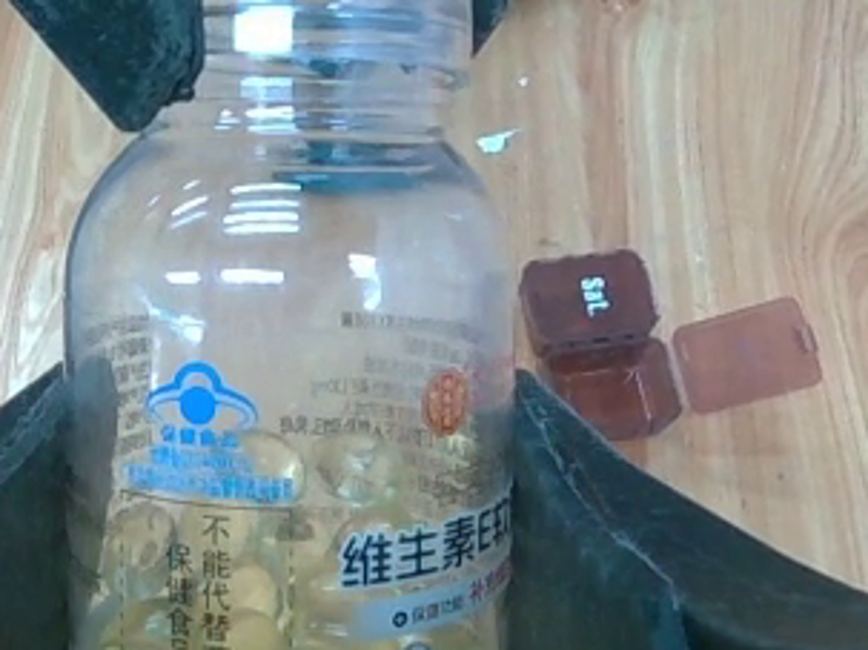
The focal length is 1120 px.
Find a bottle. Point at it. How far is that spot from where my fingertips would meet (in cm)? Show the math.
Where the fingertips would meet: pixel (295, 397), depth ≈ 14.9 cm
Bottle: pixel (290, 293), depth ≈ 10.4 cm
Forward = object depth - fingertip depth = 10.4 - 14.9 = -4.5 cm
Right of the fingertips ≈ 0.1 cm
Down from the fingertips ≈ -1.6 cm
Distance = √(forward² + right² + down²) = √((-4.5)² + 0.1² + (-1.6)²) = 4.8 cm
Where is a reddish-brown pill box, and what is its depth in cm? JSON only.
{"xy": [585, 302], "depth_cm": 34.5}
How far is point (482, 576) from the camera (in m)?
0.112
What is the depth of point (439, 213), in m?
0.111
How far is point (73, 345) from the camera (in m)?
0.118
